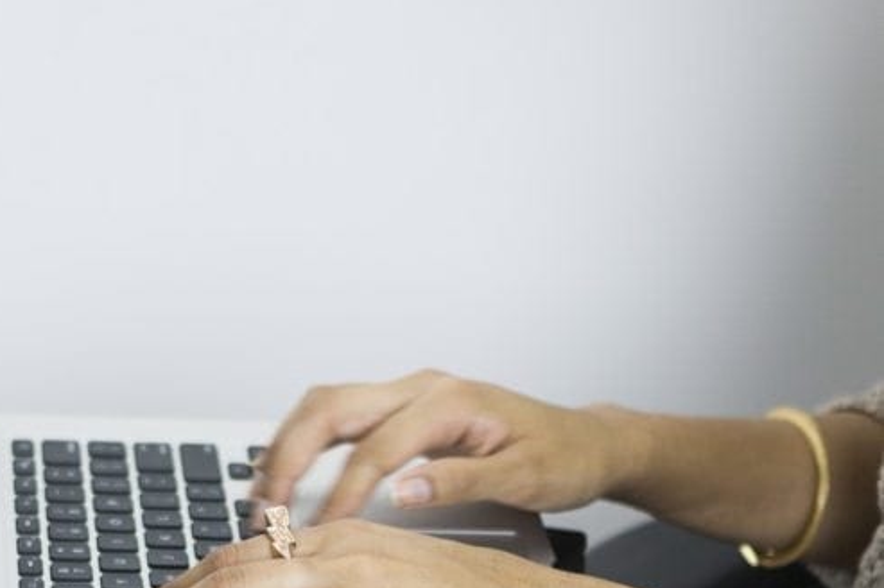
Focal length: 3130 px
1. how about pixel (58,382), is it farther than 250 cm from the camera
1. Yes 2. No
2.
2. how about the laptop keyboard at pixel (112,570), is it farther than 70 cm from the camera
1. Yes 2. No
1.
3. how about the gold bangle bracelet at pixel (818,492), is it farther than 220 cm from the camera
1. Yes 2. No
2.
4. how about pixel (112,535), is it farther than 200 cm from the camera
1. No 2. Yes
1.
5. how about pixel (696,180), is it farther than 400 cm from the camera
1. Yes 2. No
2.
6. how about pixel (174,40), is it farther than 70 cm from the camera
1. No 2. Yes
2.
